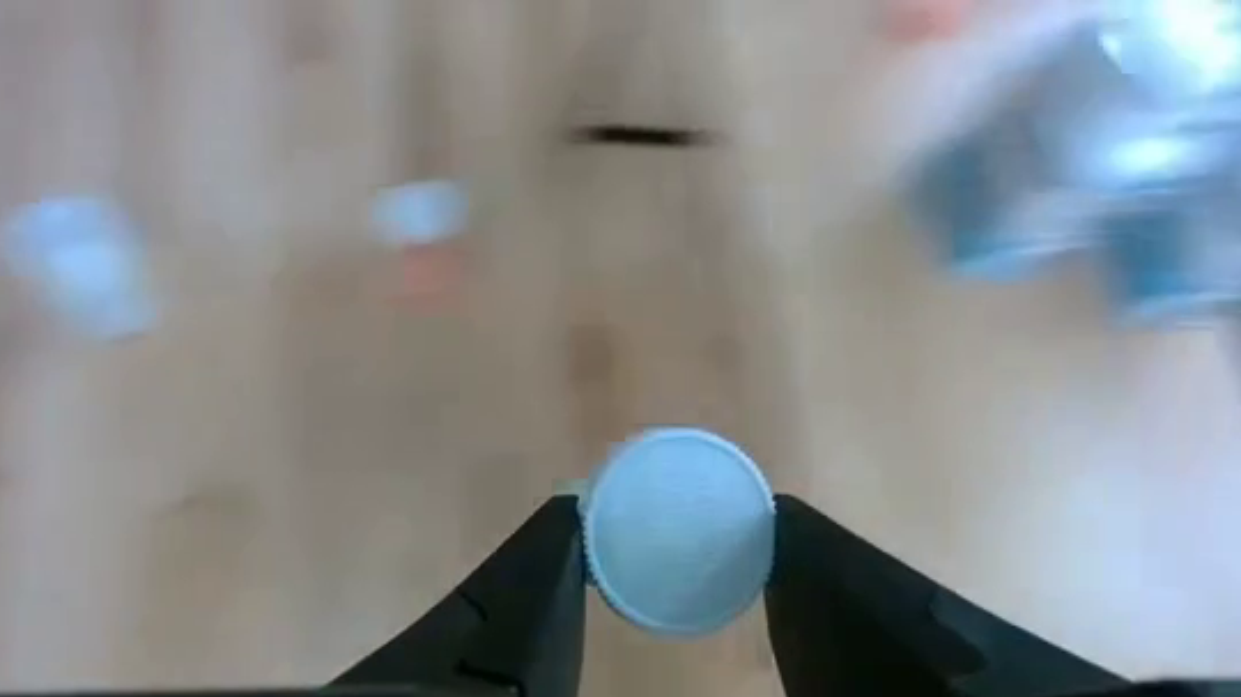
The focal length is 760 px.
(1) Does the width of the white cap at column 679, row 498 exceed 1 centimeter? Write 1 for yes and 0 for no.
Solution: 1
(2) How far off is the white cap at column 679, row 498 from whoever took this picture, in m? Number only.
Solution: 0.097
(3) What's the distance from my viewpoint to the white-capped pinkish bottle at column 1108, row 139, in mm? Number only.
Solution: 189
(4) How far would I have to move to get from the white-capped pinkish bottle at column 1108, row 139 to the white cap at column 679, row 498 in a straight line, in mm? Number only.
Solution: 168
